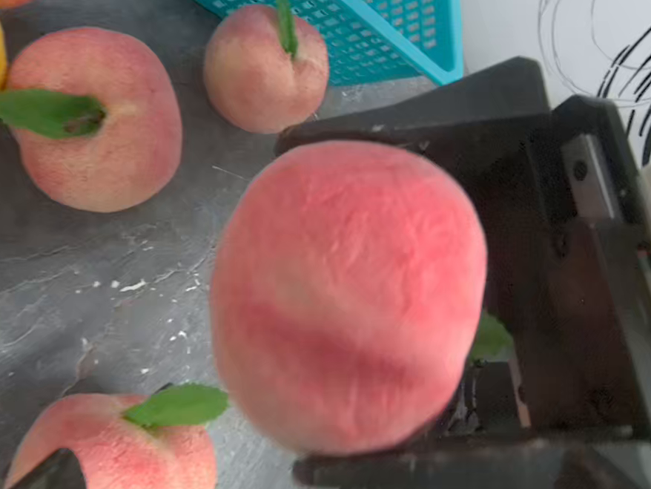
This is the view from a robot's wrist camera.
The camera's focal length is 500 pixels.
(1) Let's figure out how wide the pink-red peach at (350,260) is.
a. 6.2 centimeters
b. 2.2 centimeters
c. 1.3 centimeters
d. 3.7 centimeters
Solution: a
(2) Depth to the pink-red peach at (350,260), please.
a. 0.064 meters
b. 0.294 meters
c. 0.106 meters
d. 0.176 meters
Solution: c
